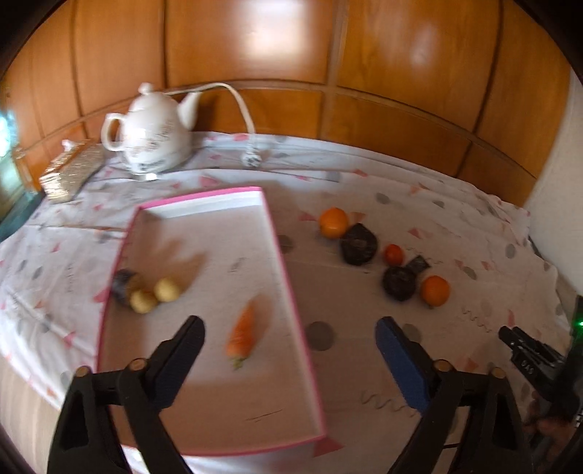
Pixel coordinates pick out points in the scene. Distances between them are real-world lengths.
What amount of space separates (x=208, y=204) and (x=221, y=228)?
0.049m

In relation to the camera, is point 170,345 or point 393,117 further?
point 393,117

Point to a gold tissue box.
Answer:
[69,171]

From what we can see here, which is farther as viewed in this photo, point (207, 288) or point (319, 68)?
point (319, 68)

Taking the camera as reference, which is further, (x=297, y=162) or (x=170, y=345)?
(x=297, y=162)

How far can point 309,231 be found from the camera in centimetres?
29.8

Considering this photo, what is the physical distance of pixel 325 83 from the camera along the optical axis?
1.204 feet

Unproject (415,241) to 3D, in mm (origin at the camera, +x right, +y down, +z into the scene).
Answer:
(198, -20, 314)

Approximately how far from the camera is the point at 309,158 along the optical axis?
1.426 ft

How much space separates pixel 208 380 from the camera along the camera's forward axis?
162mm

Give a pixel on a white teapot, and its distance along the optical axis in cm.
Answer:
[157,139], 32.5 cm

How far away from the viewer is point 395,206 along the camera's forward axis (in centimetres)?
36.4

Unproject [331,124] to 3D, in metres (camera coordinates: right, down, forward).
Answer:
(0.094, -0.290, 0.436)

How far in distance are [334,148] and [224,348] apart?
44.8 centimetres

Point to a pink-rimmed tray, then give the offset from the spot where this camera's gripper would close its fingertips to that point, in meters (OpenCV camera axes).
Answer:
(287, 292), offset (-0.002, -0.001, 0.066)

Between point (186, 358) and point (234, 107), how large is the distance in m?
0.511

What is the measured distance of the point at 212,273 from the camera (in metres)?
0.237

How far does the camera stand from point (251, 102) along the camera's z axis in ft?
1.341

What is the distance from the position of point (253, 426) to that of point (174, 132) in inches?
18.40

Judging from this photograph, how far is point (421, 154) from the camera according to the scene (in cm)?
44.4

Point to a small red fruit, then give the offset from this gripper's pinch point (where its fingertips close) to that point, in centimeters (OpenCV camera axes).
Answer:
[394, 253], offset (13.2, -3.5, 13.0)

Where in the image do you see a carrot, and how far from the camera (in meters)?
(242,334), 0.177 meters
